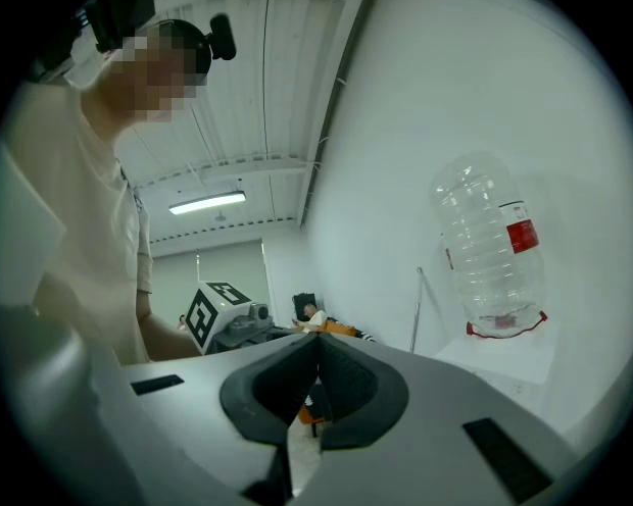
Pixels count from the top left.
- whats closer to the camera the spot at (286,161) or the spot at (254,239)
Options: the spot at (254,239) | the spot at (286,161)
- the spot at (286,161)
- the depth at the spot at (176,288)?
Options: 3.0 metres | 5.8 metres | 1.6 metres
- 3.0 metres
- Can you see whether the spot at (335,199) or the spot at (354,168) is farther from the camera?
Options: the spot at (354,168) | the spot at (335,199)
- the spot at (335,199)
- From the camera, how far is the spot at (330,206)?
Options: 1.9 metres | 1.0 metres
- 1.9 metres
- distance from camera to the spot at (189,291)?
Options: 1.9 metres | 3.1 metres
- 3.1 metres
